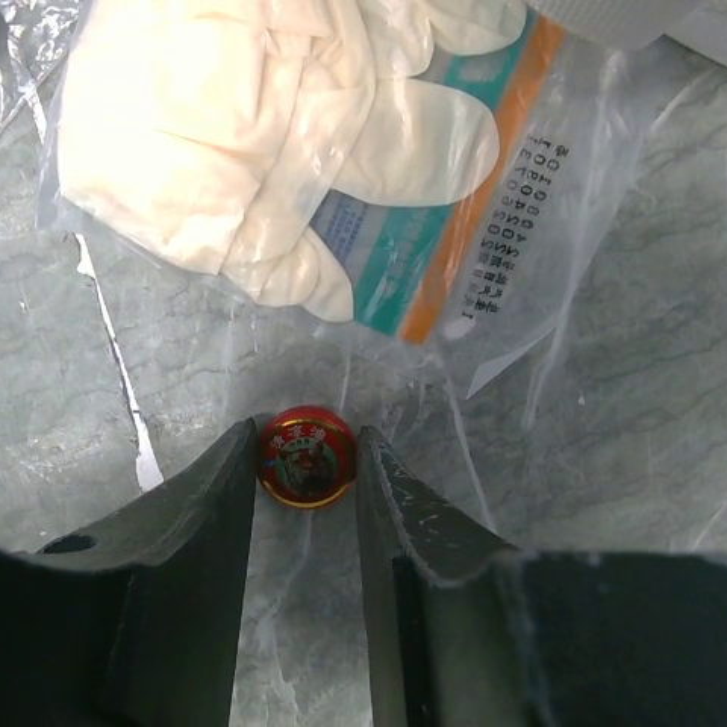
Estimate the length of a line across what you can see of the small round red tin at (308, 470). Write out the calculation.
Physical span ≈ 2.6 cm
Opposite edges: (308, 405), (308, 508)
Span in pixels = 508 - 405 = 103 px
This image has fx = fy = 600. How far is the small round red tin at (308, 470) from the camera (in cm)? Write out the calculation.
Distance from the camera = focal length * physical span / span in pixels = 600 * 2.6 / 103 = 15.1 cm
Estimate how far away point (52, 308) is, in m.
0.145
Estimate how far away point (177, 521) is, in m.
0.085
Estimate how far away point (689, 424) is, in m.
0.155
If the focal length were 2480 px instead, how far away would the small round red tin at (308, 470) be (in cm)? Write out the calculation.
Distance from the camera = focal length * physical span / span in pixels = 2480 * 2.6 / 103 = 62.6 cm
